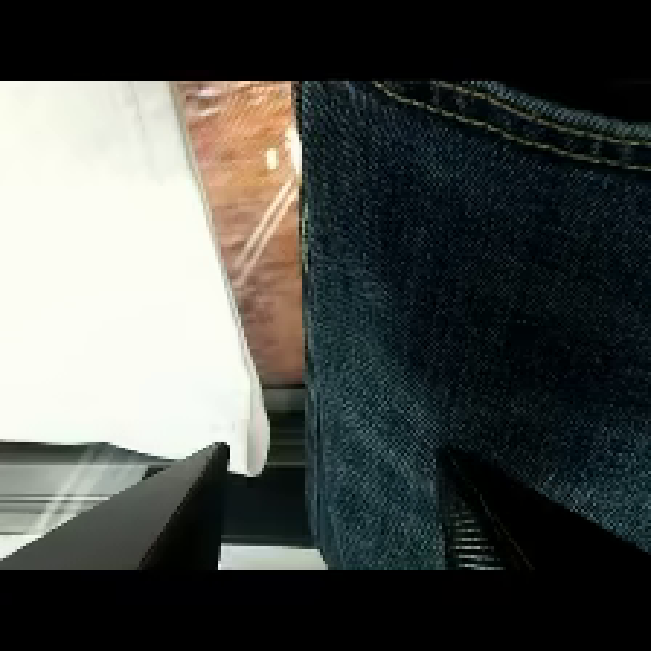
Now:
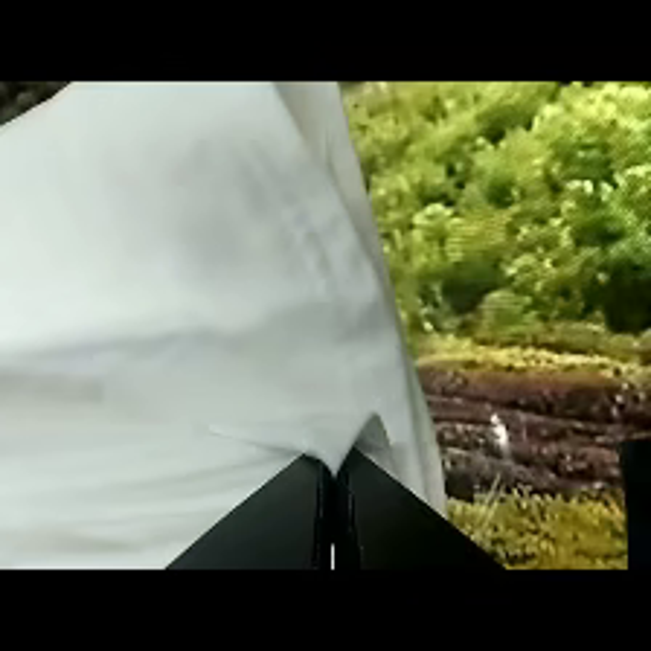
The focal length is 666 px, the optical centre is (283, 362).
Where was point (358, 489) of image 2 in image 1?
on the gripper
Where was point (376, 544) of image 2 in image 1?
on the gripper
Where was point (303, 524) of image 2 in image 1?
on the gripper
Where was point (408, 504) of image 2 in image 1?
on the gripper
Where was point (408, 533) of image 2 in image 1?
on the gripper
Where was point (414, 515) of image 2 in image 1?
on the gripper
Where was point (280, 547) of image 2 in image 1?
on the gripper
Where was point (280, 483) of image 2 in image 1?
on the gripper
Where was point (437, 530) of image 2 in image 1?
on the gripper
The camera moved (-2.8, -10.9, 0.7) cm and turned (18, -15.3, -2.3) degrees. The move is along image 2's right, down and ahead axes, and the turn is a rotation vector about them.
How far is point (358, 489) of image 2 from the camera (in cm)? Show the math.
In image 1: it moves with the camera, so can't triangulate
Estimated depth ≈ 13.5 cm
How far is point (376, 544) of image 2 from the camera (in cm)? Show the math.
In image 1: it moves with the camera, so can't triangulate
Estimated depth ≈ 11.1 cm
